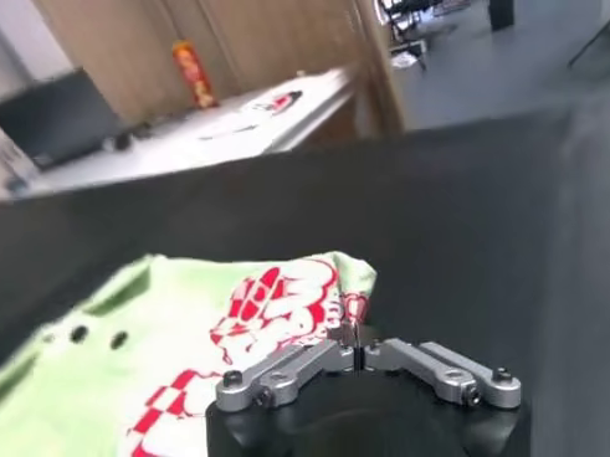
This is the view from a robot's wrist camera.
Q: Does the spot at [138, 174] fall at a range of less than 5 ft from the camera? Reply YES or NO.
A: YES
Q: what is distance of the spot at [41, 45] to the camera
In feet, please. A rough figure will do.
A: It's 10 ft away.
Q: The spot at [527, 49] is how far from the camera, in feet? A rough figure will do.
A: 11 ft, roughly.
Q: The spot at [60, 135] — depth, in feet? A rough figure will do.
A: The camera is 5 ft from the spot at [60, 135].
